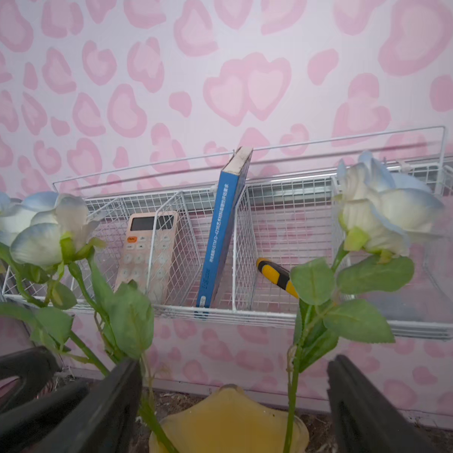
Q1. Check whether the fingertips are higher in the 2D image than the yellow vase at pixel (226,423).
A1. Yes.

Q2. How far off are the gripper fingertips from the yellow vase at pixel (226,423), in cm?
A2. 19.8 centimetres, roughly.

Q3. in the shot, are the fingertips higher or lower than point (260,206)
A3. In the shot, the fingertips appear lower than point (260,206).

